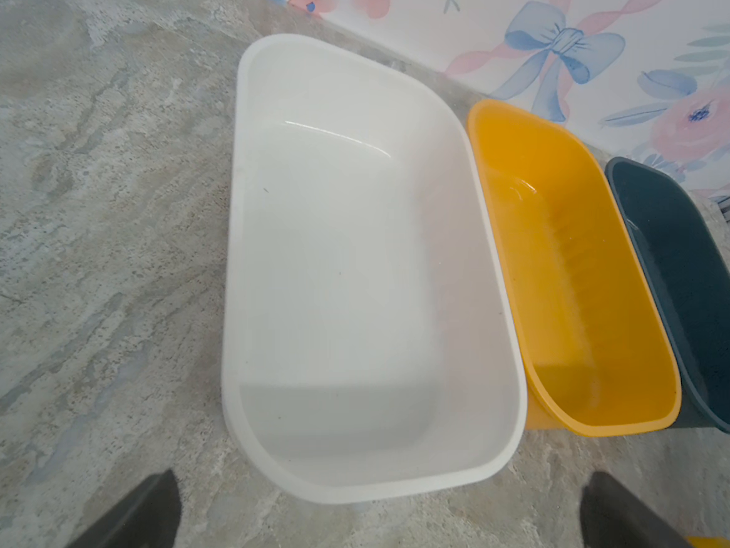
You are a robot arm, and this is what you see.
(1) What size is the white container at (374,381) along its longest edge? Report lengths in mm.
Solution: Probably 243 mm.
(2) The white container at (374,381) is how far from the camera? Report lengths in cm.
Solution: About 26.1 cm.
